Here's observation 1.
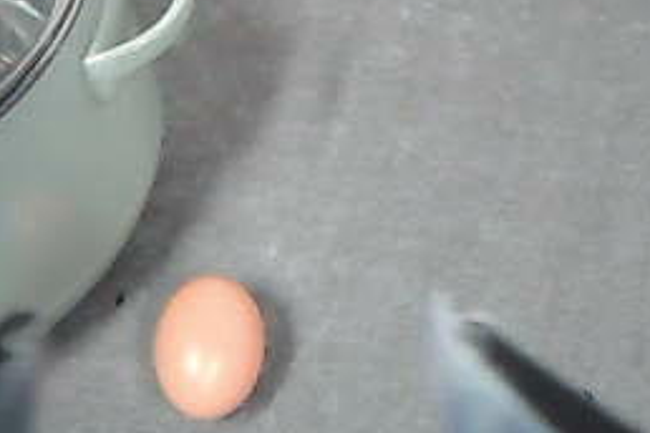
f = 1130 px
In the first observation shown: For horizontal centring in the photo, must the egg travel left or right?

right

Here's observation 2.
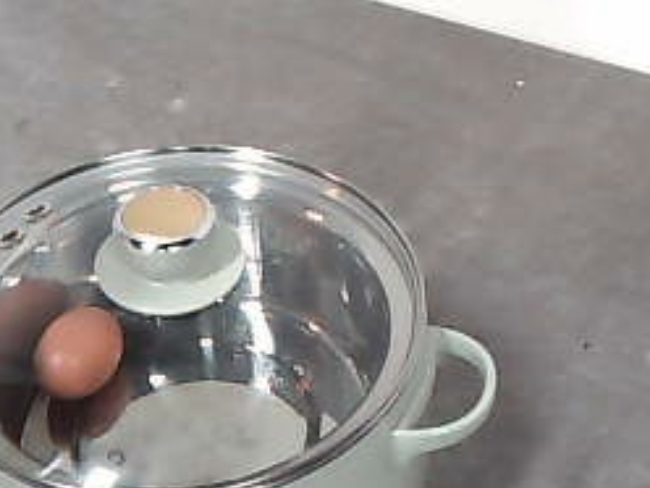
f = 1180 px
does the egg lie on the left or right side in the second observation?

left

